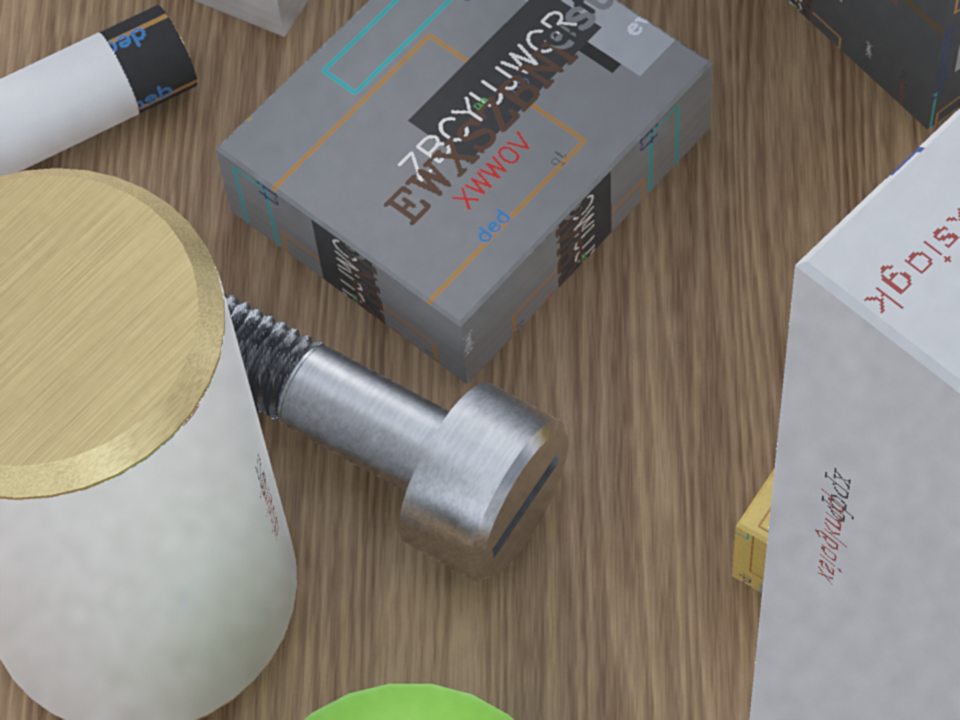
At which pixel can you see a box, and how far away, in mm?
(465, 157), 592 mm

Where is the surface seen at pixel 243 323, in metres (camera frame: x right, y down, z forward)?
(-0.051, -0.008, 0.576)

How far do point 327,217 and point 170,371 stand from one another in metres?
0.130

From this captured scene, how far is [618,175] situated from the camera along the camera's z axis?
0.595 meters

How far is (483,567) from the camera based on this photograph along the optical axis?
1.817ft

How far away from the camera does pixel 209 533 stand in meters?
0.498

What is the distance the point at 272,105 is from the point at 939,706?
1.027 feet

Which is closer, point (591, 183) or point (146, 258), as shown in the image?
point (146, 258)

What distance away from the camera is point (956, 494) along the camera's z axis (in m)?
0.277

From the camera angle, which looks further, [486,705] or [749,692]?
[749,692]

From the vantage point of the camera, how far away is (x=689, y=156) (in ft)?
2.039

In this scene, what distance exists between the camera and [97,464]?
1.498ft

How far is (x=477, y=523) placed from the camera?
0.544m

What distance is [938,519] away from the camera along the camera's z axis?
0.284 m

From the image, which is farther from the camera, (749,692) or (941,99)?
(941,99)

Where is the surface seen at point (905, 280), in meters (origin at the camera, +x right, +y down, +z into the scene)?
(0.042, -0.008, 0.266)

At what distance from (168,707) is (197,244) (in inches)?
4.54

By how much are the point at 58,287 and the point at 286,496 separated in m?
0.126
